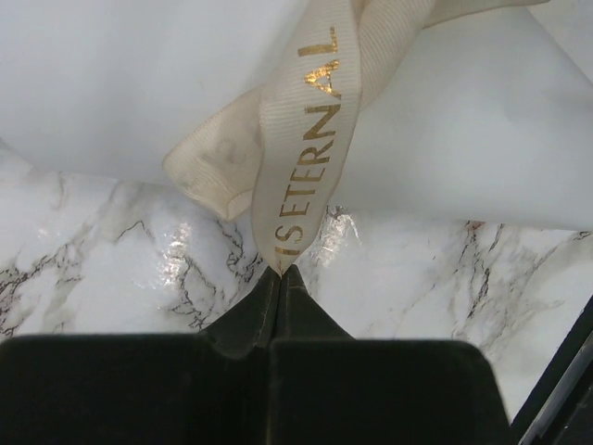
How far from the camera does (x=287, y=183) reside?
0.102 meters

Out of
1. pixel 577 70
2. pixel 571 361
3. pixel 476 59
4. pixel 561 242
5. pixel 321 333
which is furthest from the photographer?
pixel 571 361

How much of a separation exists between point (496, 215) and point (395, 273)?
0.067 m

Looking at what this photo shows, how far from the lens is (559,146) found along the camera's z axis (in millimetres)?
131

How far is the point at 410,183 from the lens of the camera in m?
0.128

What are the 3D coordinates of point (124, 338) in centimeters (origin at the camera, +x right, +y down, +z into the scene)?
(-1.7, 1.1, 3.4)

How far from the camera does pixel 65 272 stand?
17.3 centimetres

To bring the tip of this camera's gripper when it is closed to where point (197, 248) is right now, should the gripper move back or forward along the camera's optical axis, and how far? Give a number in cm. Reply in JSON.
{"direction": "forward", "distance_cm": 2.9}

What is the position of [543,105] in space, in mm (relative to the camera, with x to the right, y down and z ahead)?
(89, -44, 130)

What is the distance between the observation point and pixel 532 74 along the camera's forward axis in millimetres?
130

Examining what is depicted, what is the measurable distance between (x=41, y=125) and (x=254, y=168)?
66 mm

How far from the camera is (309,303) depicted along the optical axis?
10.1 cm

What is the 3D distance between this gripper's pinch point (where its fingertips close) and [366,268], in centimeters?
5.9

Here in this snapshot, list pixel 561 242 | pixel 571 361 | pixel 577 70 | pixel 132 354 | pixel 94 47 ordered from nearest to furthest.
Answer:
pixel 132 354
pixel 94 47
pixel 577 70
pixel 561 242
pixel 571 361

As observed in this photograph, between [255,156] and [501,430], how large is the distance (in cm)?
9.4

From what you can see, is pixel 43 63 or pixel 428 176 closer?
pixel 43 63

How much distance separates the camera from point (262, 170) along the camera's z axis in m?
0.098

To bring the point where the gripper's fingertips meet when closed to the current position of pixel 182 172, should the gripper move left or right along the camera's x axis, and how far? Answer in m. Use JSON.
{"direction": "left", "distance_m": 0.029}

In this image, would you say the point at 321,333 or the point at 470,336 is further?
the point at 470,336

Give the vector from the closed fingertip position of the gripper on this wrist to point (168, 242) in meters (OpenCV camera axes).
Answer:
(-0.057, -0.011, 0.026)

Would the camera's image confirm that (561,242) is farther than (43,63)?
Yes

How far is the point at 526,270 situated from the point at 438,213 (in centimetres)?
10.2

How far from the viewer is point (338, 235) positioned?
184 millimetres

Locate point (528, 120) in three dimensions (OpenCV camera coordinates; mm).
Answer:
(82, -38, 128)

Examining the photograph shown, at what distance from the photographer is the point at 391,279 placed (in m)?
0.194

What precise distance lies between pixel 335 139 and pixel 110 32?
69 mm
